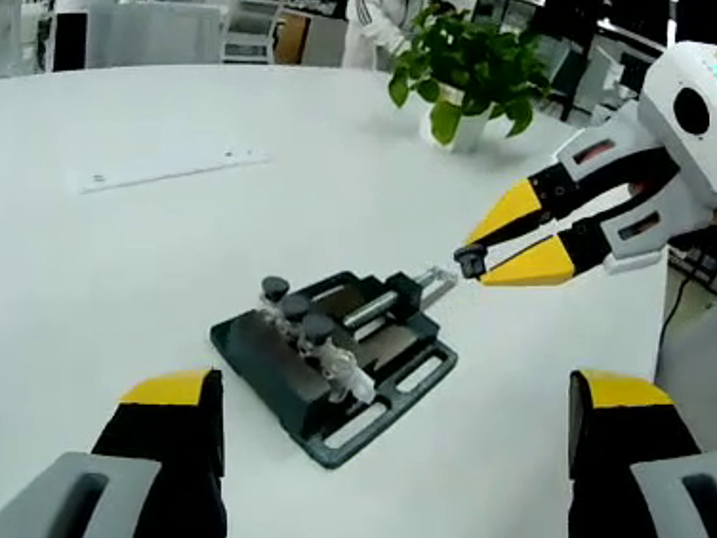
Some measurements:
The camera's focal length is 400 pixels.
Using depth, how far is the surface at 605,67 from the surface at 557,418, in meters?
5.525 m.
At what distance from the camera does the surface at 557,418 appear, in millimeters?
292 mm.
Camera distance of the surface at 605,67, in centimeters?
404.6 cm.
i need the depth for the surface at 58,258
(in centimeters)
29.8 cm.
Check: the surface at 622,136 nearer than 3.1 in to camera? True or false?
False.
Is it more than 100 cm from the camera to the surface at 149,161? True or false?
False.
